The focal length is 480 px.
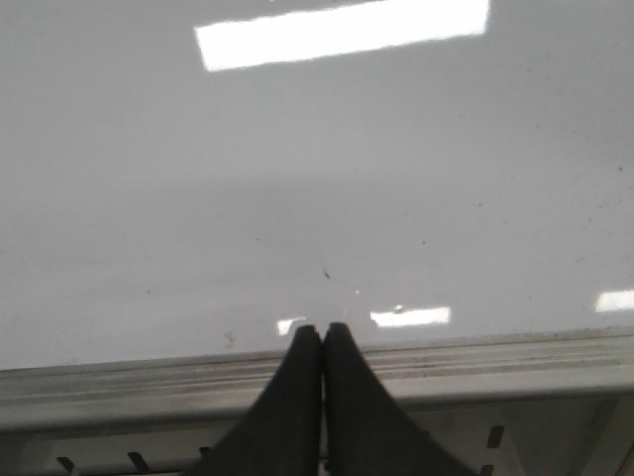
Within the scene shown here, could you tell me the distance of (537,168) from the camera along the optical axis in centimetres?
17.3

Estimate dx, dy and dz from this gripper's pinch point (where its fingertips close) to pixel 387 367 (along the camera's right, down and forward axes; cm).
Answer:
(2.1, 1.4, 4.4)

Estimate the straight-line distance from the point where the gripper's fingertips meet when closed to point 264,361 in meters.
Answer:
0.052

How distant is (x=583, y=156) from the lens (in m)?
0.172

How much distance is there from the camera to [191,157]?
0.176 metres

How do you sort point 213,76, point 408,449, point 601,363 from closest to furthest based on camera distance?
point 408,449 < point 601,363 < point 213,76

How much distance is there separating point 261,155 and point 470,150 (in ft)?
0.247

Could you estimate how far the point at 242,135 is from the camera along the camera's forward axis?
177 millimetres

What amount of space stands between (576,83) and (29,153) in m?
0.198

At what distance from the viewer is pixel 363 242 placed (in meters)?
0.170

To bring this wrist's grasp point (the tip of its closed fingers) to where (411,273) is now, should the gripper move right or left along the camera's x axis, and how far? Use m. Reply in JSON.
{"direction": "right", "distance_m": 0.031}

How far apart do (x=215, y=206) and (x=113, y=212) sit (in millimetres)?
36

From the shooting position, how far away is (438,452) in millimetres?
65

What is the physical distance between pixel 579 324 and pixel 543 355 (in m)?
0.016

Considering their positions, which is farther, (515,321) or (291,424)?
(515,321)

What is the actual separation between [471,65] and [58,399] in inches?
7.20

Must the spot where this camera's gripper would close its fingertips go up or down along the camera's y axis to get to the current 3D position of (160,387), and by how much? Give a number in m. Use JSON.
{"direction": "down", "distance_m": 0.021}

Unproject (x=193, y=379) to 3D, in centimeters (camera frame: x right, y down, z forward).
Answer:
(-4.2, 5.0, 16.2)

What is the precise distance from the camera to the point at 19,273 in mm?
170

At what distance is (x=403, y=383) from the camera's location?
16.0 cm

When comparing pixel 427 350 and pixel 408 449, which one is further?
pixel 427 350

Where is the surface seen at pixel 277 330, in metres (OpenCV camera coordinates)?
(-0.015, 0.035, 0.165)

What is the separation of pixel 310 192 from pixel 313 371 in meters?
0.093

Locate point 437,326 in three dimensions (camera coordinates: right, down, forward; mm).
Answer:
(39, 33, 164)

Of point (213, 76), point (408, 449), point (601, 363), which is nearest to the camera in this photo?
point (408, 449)

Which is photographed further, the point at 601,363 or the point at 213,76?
the point at 213,76

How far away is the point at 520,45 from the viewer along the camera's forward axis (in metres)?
0.178
